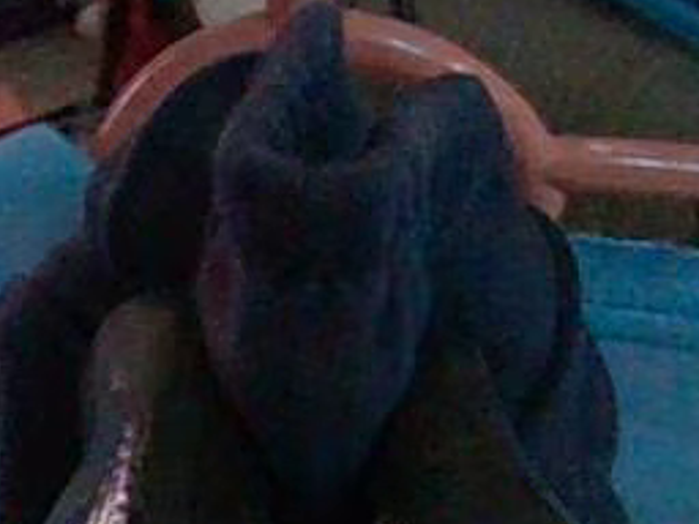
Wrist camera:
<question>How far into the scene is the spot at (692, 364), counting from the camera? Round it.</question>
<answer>14 centimeters</answer>
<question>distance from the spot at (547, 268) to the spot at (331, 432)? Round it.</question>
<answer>3 centimeters</answer>
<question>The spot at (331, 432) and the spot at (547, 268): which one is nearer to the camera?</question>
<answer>The spot at (331, 432)</answer>
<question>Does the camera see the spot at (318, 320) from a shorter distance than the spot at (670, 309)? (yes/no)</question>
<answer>Yes</answer>
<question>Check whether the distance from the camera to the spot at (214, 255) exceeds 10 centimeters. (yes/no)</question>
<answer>No</answer>
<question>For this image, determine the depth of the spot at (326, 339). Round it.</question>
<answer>7 centimeters</answer>
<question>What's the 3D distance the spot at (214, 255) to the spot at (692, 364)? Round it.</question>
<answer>9 centimeters</answer>
